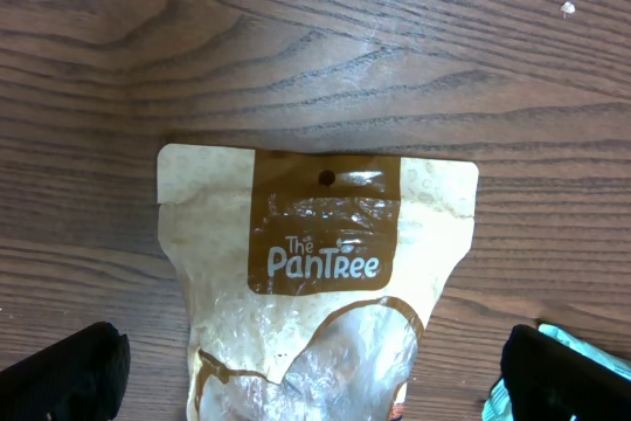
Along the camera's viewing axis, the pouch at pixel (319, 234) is 173 millimeters out.
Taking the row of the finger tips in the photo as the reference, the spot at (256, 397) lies below it.
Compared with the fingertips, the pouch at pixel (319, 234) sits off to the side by 8 millimeters to the right.
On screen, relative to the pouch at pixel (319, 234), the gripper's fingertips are lower.
